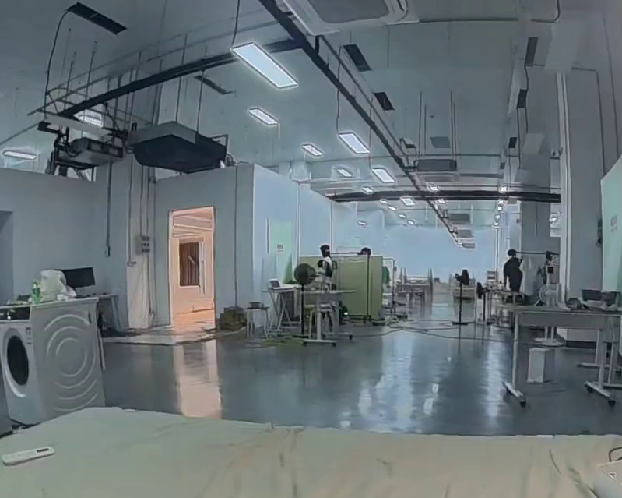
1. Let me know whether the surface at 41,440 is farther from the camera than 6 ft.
Nope.
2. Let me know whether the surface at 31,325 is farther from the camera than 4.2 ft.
Yep.
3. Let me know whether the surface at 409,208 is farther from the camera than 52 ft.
Nope.
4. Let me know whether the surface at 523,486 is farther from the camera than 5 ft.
Nope.
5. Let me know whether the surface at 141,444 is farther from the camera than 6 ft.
Nope.
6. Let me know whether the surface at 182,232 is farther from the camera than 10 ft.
Yep.
